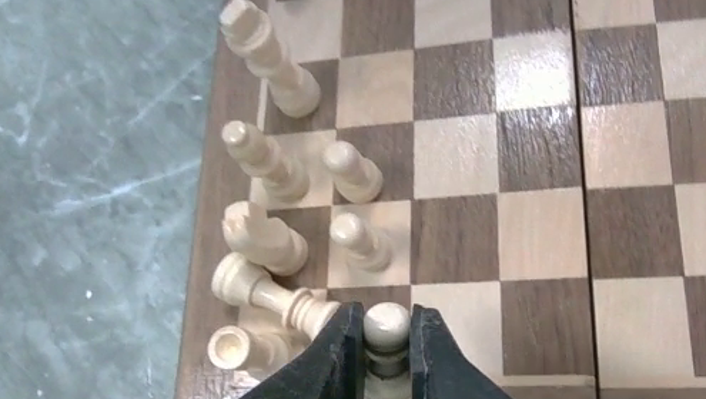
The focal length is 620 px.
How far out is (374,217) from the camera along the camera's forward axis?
0.721 feet

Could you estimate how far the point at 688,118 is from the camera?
0.648 feet

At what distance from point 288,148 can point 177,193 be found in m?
0.067

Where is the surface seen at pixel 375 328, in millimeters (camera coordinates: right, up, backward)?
(5, -28, -135)

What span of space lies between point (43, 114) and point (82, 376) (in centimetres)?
13.4

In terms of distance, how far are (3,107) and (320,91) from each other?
7.22 inches

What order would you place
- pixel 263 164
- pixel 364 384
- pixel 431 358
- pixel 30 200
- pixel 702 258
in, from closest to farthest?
pixel 431 358 → pixel 364 384 → pixel 702 258 → pixel 263 164 → pixel 30 200

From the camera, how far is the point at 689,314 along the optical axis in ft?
0.579

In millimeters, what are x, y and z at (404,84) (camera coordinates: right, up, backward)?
(20, 43, -235)

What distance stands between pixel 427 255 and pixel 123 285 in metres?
0.139

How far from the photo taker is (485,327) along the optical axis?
19.4 cm

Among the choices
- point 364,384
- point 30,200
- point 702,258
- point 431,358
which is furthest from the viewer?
point 30,200

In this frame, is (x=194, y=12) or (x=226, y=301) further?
(x=194, y=12)

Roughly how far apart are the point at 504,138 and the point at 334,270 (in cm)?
7.5

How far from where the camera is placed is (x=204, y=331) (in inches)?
8.86

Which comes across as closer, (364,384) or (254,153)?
(364,384)

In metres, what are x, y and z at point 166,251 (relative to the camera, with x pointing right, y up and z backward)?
(-0.079, -0.023, -0.271)

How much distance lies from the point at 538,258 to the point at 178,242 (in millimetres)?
153

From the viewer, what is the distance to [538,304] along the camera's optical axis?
191 mm

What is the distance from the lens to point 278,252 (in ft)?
0.678

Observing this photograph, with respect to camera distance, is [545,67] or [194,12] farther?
[194,12]

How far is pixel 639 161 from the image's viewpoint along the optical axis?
0.198m

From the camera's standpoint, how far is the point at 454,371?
96 millimetres
